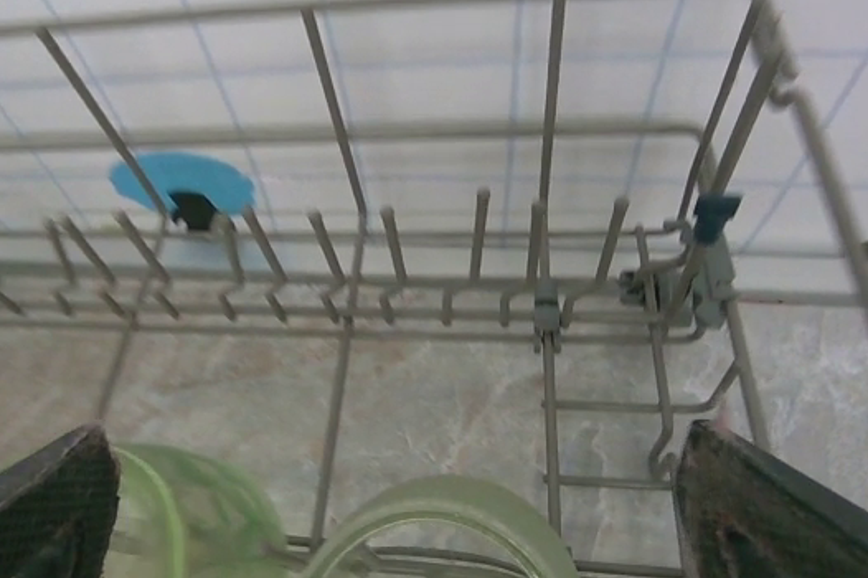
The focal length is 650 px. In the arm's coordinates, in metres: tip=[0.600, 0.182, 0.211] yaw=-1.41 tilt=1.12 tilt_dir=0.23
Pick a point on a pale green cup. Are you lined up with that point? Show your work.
Pale green cup: at (443, 540)
Going straight down, the gripper lands at: (426, 526)
Offset right in the image ≈ -0.009 m, ignoring height (the point only appears right of the landing spot because of the viewpoint)
Offset up in the image ≈ 0.029 m, ignoring height (the point only appears below the landing spot because of the viewpoint)
Image right, in the arm's axes = (cos(yaw), sin(yaw)) = (cos(-1.41), sin(-1.41)) = (0.160, -0.987)
Image up, in the arm's axes = (-sin(yaw), cos(yaw)) = (0.987, 0.160)
Move = offset right · image right + offset up · image up = -0.009 · (0.160, -0.987) + 0.029 · (0.987, 0.160) = (0.027, 0.014) m
New position = tip + move = (0.600, 0.182) + (0.027, 0.014) = (0.627, 0.196) m
Length of the move = √(0.027² + 0.014²) = 0.030 m
Lined up (within 0.02 m)? 0.030 ≥ 0.02, so no
